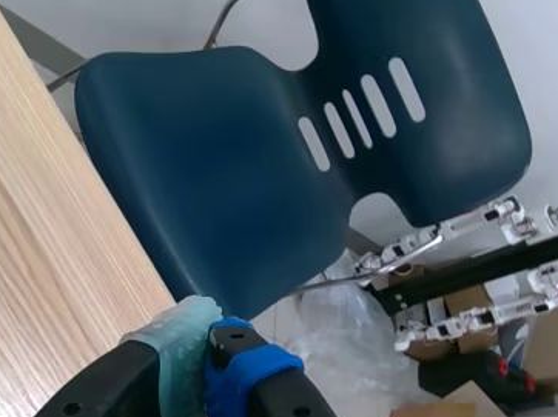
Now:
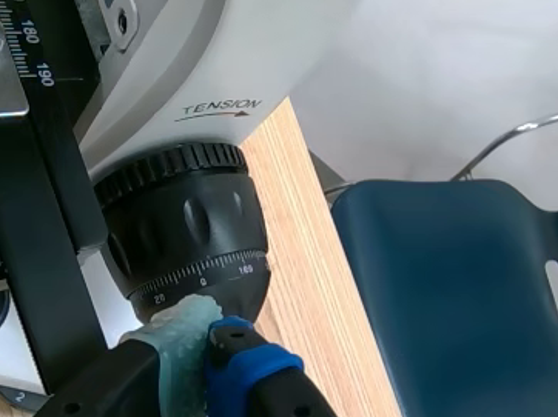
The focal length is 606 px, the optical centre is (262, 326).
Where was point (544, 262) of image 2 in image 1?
[297, 119]
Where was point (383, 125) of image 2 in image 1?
[125, 4]
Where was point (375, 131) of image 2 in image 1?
[119, 12]
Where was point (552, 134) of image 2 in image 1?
out of view
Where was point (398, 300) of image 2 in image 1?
[161, 168]
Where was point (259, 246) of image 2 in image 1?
out of view
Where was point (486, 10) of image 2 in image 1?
out of view
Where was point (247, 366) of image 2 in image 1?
on the gripper
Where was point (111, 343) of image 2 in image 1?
out of view
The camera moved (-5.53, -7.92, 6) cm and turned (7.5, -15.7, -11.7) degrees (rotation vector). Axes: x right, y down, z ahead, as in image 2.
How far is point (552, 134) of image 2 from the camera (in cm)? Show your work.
Same point in image 1: out of view, so can't triangulate
Estimated depth ≈ 96.9 cm
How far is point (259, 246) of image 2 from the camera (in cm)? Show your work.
Same point in image 1: out of view, so can't triangulate
Estimated depth ≈ 18.9 cm
